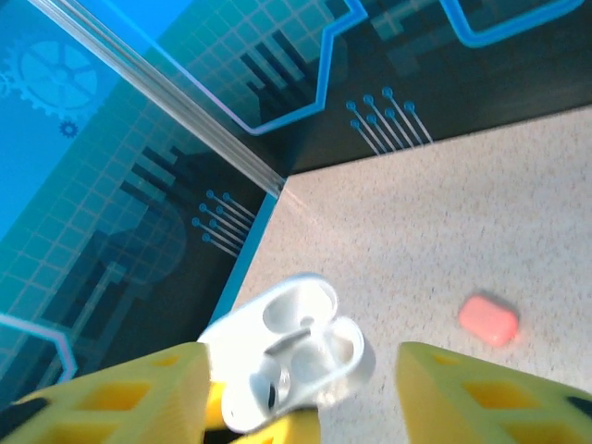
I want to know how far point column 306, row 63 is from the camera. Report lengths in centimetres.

58.2cm

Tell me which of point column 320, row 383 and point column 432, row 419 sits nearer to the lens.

point column 432, row 419

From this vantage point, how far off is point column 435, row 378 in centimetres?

6.9cm

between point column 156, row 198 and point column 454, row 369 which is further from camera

point column 156, row 198

